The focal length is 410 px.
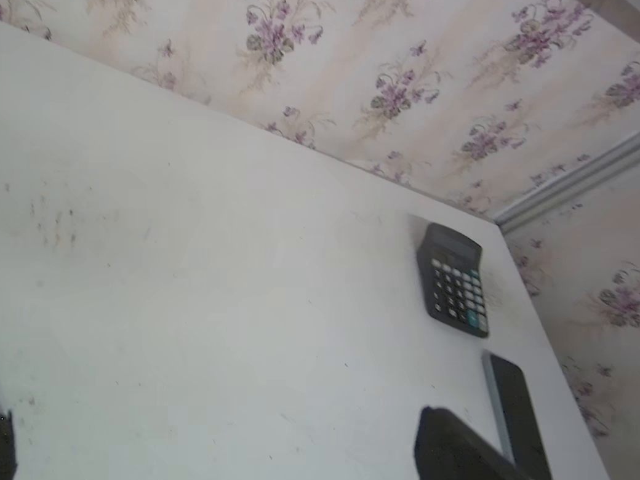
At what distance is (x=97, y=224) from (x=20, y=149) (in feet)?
0.363

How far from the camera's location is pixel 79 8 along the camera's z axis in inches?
17.79

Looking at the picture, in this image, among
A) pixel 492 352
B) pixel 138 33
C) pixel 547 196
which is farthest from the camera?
pixel 547 196

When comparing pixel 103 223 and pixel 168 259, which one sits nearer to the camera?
pixel 103 223

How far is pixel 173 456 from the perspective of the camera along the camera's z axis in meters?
0.354

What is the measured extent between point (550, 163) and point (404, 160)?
28.5 centimetres

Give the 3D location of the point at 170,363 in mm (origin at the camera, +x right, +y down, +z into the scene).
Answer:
(-143, 110, 385)

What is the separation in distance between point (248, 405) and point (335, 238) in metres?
0.272

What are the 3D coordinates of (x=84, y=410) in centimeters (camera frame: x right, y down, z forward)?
(-19.5, 13.3, 32.0)

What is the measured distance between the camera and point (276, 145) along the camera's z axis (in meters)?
0.640

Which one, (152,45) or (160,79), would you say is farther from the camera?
(160,79)

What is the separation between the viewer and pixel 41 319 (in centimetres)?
32.2

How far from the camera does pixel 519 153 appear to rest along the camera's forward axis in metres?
0.874

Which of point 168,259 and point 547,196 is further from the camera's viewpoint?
point 547,196

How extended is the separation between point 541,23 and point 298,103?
0.351 meters

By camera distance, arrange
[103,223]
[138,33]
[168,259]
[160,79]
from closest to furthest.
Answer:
[103,223]
[168,259]
[138,33]
[160,79]

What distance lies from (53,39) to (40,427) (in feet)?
1.451

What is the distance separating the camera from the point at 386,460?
50.5cm

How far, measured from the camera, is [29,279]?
328 mm

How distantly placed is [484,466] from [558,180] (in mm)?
972

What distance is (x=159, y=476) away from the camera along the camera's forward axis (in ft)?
1.115

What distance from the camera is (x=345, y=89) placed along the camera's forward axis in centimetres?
66.7

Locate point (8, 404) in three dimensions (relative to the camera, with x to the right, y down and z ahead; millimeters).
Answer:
(-239, 120, 285)
